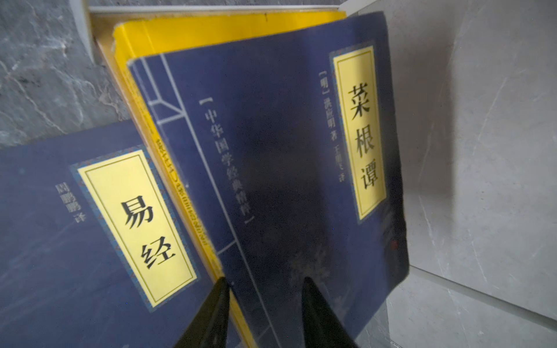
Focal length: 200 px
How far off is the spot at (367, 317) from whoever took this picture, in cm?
Roughly 14.0 centimeters.
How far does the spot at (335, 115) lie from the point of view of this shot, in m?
Roughly 0.103 meters.
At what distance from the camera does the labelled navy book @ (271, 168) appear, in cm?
Roughly 8.7 centimeters.
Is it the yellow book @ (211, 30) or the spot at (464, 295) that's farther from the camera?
The spot at (464, 295).
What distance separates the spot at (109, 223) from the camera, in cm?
Roughly 11.0 centimeters.
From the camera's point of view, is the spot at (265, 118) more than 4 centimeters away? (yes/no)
Yes.
